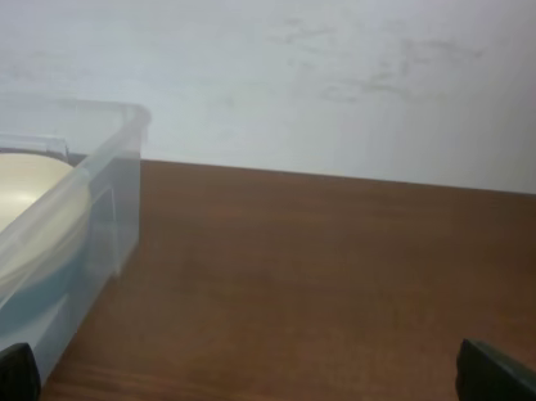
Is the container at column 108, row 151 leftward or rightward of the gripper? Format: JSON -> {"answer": "left"}
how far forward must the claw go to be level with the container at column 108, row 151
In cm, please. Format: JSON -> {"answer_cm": 22}
